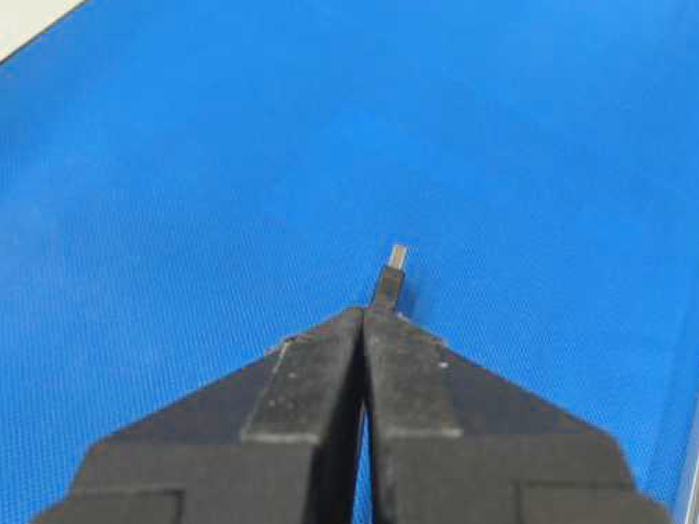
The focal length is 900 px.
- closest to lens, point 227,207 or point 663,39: point 227,207
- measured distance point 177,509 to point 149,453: 1 centimeter
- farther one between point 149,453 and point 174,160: point 174,160
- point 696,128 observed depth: 37 centimeters
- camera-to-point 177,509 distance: 8 centimeters
